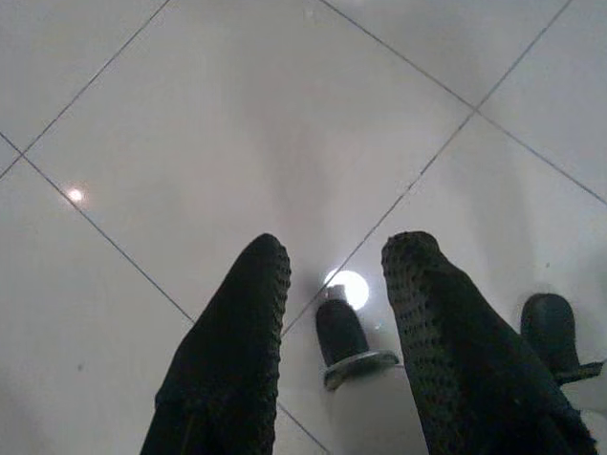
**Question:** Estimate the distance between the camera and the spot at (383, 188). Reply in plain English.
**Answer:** 59.9 cm from the camera.

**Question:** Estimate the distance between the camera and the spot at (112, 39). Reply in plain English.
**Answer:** 66.6 cm from the camera.

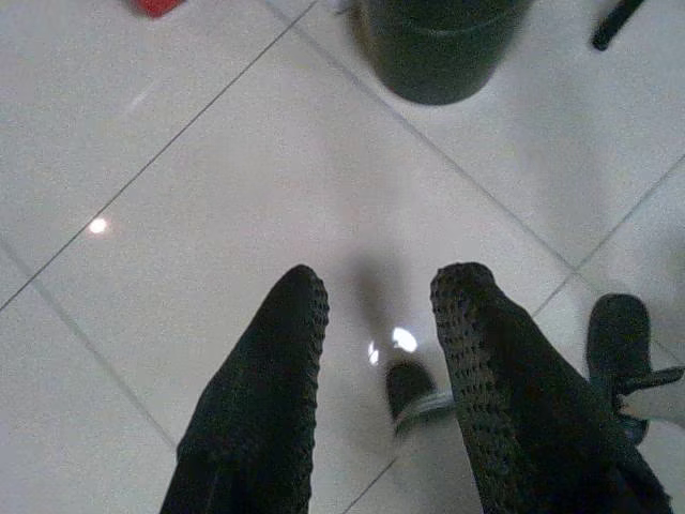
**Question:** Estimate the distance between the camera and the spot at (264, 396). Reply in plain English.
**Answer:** 6.3 cm from the camera.

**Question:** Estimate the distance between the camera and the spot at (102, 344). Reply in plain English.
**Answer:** 63.7 cm from the camera.

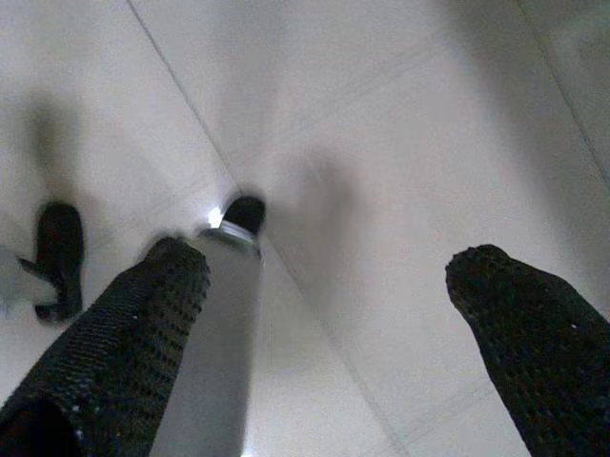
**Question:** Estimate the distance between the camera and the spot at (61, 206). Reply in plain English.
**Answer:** 58.9 cm from the camera.

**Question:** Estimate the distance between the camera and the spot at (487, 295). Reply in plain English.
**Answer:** 8.5 cm from the camera.

